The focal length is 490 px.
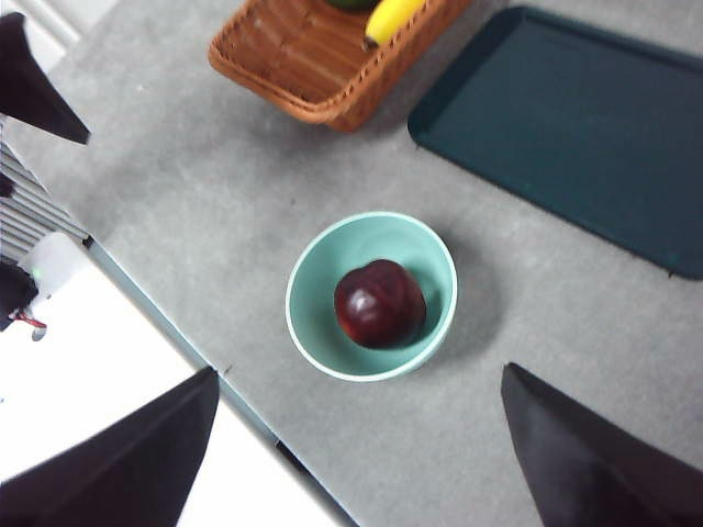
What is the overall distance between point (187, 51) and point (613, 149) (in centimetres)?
49.0

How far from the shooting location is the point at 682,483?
7.1cm

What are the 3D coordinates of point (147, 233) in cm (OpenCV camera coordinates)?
(-21.2, -2.9, 49.7)

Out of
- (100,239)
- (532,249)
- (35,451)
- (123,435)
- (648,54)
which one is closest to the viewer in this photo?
(123,435)

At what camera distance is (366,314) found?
1.045 ft

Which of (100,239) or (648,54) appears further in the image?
(100,239)

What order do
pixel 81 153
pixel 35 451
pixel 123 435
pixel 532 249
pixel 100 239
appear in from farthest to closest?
pixel 81 153
pixel 100 239
pixel 35 451
pixel 532 249
pixel 123 435

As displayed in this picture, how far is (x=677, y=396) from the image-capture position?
29.4cm

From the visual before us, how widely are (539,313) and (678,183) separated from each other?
13.0 cm

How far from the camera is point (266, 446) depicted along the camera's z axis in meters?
0.369

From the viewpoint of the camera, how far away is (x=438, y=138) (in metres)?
0.424

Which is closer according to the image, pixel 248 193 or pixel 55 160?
pixel 248 193

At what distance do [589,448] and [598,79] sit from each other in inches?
15.24

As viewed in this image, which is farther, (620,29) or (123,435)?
(620,29)

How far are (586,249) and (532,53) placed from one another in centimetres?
18.8

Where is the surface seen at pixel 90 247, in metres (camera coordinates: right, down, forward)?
(-0.285, -0.015, 0.526)

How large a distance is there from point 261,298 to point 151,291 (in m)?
0.120

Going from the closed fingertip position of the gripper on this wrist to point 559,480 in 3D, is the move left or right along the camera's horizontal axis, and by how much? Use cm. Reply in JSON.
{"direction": "right", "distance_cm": 3.7}

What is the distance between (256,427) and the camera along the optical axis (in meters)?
0.379

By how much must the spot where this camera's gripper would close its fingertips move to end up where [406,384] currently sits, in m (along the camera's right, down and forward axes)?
(0.032, 0.058, 0.228)

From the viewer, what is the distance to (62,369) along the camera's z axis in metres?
0.461

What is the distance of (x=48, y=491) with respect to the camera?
7.2 centimetres

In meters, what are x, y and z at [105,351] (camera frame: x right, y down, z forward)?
(-0.231, 0.082, 0.453)

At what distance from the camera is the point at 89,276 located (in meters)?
0.499

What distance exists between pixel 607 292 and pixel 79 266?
0.485m

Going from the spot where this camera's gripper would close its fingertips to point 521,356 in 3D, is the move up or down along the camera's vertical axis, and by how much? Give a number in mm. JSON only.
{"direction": "down", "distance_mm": 34}

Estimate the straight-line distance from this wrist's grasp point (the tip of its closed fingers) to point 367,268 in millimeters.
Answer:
213
